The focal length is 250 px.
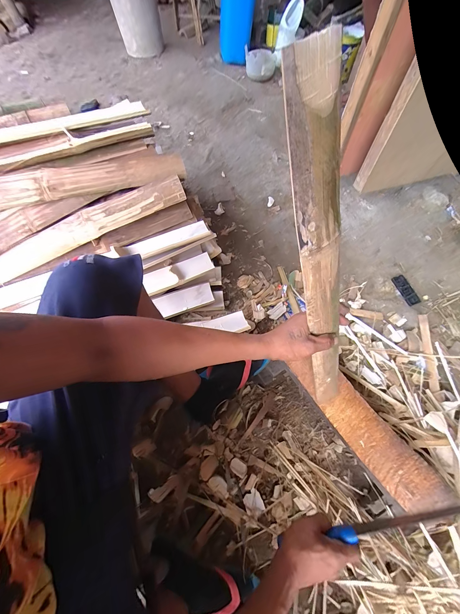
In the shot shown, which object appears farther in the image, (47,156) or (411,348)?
(411,348)

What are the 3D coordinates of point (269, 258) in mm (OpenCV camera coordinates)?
(142, -175, 892)

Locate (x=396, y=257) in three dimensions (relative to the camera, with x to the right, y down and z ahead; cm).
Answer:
(59.4, -17.7, 88.4)

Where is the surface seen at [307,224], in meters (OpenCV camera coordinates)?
(0.084, -0.090, 0.269)

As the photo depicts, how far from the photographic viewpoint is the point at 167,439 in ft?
2.025

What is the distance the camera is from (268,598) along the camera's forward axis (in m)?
0.309

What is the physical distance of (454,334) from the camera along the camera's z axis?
0.772 metres

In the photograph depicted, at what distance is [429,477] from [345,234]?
0.749m

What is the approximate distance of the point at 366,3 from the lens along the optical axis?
1096 millimetres

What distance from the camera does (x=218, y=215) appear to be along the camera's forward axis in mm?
964

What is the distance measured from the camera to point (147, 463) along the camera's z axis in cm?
59.5

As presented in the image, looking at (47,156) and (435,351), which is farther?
(435,351)

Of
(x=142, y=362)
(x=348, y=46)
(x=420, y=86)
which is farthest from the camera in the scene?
(x=348, y=46)

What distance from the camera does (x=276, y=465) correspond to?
0.605 meters

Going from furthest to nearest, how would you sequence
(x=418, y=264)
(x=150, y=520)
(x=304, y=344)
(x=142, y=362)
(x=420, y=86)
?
(x=418, y=264) > (x=420, y=86) > (x=150, y=520) > (x=304, y=344) > (x=142, y=362)

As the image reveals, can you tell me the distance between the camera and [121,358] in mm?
292

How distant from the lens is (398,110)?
2.359ft

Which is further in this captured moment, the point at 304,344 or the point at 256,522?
the point at 256,522

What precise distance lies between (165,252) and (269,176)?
27.52 inches

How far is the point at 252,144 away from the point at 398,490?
1380 millimetres

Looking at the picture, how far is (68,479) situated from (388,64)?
4.222 ft

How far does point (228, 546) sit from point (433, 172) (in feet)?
4.662

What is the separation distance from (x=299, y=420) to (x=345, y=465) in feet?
0.466
